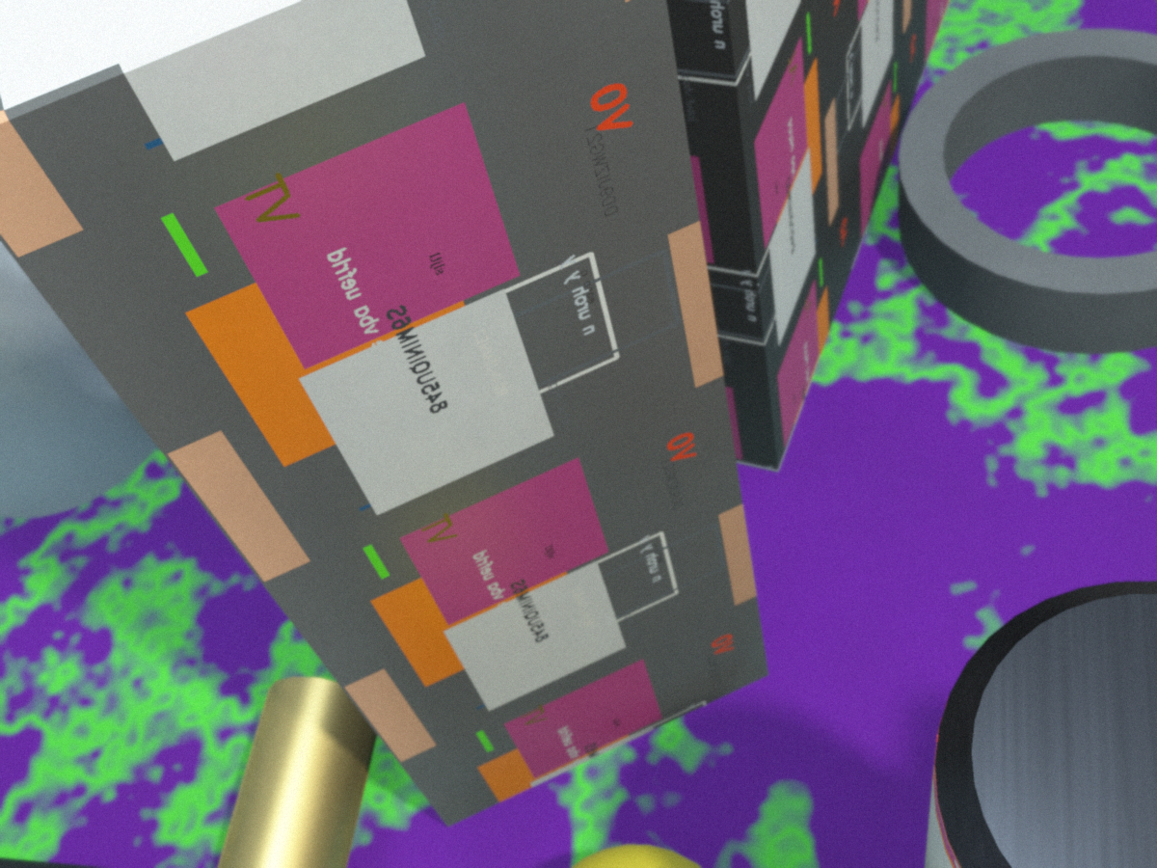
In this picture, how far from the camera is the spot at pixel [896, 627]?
Depth: 31.2 centimeters.
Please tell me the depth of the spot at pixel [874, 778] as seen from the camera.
The camera is 29.3 centimeters from the spot at pixel [874, 778].
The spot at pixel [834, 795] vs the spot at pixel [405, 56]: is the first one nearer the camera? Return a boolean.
False
